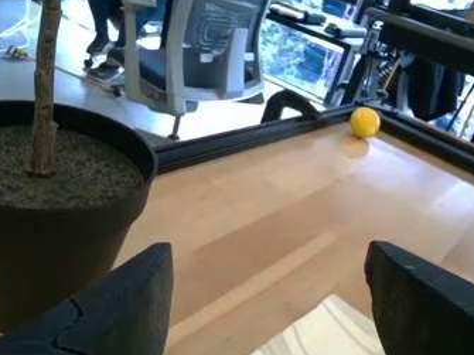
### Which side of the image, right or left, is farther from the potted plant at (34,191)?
right

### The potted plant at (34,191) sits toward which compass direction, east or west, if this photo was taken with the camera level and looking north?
west

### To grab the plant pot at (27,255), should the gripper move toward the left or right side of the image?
left

